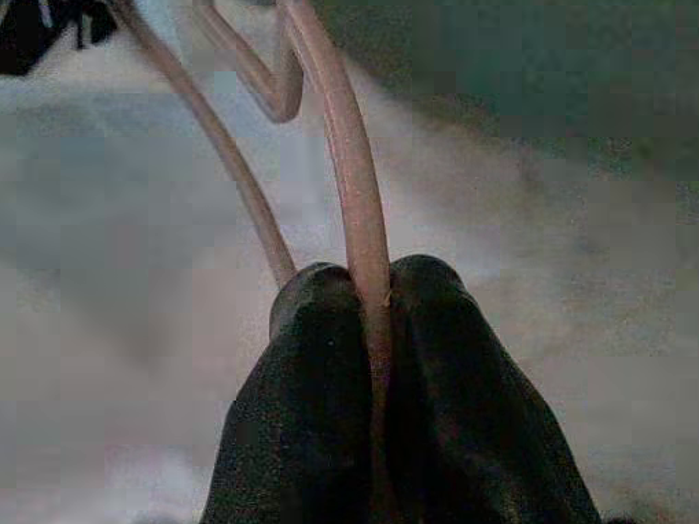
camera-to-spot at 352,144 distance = 0.091 m
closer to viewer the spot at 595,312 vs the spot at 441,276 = the spot at 441,276
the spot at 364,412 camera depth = 0.064 m
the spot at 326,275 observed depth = 0.083 m
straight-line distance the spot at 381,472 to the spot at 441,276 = 0.030 m
